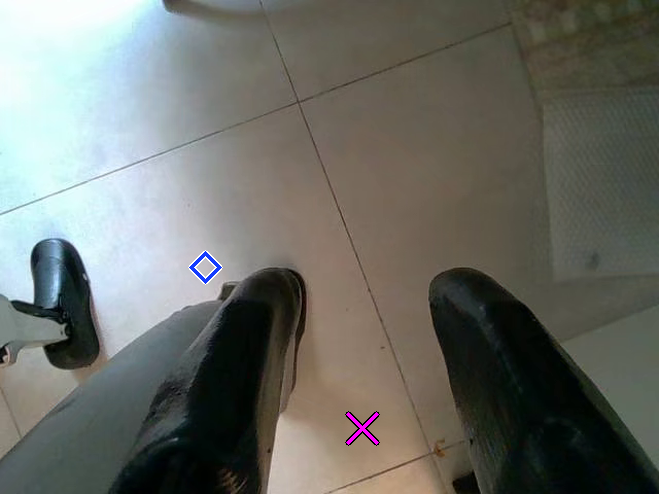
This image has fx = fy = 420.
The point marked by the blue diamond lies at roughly 63.0 centimeters from the camera.
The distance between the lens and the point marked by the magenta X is 65.9 centimeters.
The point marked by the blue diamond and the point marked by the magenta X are 35.8 centimeters apart.
